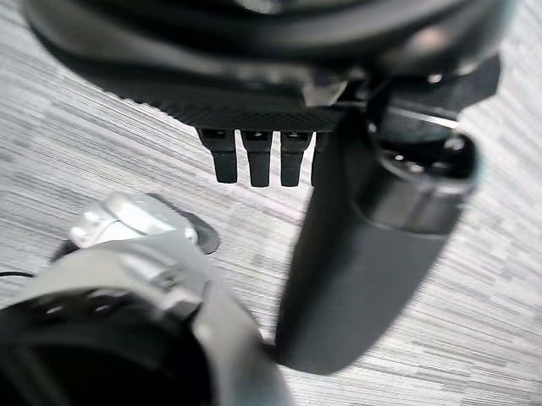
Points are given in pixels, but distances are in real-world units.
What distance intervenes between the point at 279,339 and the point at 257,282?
0.544 metres

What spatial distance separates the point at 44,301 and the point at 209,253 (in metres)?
0.468

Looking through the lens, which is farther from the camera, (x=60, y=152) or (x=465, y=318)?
(x=465, y=318)

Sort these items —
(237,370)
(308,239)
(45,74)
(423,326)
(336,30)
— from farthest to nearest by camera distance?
(423,326) → (45,74) → (237,370) → (308,239) → (336,30)

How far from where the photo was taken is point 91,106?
19.72 inches

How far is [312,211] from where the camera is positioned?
6.6cm

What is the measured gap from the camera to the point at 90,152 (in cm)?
50.1

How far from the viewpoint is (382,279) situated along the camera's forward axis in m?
0.060

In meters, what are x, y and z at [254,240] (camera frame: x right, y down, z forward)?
(-0.065, 0.067, 0.601)

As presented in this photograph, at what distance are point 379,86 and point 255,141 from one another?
0.267ft

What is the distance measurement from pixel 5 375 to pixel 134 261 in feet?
0.225

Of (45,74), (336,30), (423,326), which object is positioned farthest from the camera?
(423,326)

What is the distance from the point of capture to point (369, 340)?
2.96 inches

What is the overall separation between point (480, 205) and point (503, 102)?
1.050 ft

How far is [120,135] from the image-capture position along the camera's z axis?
0.518 m

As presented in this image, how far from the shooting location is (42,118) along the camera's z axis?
481 mm

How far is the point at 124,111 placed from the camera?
51.8cm

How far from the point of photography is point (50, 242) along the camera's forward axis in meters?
0.496

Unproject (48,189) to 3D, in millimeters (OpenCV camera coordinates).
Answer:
(-444, -42, 491)

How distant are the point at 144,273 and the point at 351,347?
0.110 m

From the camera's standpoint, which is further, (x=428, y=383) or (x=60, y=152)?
(x=428, y=383)

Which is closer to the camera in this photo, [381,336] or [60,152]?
[381,336]

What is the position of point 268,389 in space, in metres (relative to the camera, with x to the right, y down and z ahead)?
(-0.005, 0.069, 0.100)
